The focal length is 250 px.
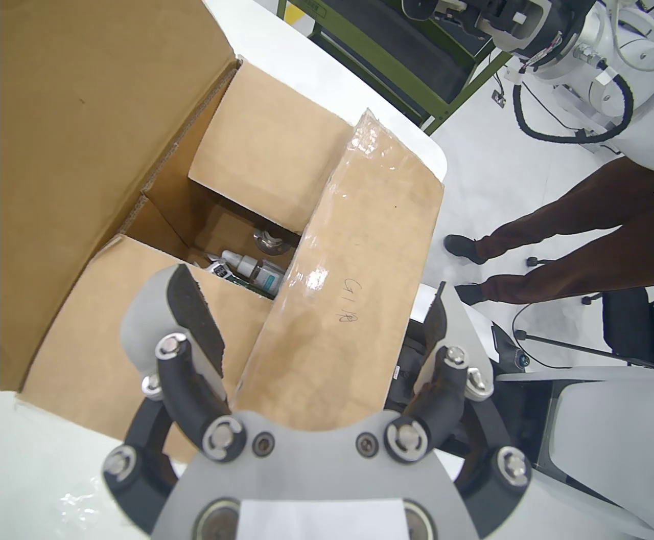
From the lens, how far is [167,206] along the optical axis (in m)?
0.218

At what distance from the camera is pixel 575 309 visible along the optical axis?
1.513 meters

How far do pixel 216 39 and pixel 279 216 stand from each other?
0.145m

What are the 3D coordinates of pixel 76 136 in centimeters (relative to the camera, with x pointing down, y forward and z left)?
(-7.5, 12.1, 13.1)

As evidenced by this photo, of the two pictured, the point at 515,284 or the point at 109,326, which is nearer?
the point at 109,326

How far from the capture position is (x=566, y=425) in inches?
14.41

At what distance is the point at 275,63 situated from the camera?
40.4 centimetres

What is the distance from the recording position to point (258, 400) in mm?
168

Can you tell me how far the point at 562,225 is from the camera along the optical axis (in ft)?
2.843

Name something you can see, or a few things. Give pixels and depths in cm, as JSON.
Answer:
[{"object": "small white-capped bottle", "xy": [252, 268], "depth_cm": 31.4}]

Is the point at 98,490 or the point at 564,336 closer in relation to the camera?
the point at 98,490

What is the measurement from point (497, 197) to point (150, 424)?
1871 mm

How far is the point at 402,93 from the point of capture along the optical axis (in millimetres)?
1093

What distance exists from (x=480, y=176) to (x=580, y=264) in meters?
0.858

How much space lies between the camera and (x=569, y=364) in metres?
1.385

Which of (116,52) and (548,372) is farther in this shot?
(548,372)

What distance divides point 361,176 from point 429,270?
1178mm

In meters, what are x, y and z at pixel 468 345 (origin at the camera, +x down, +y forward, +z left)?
(0.026, 0.088, -0.056)
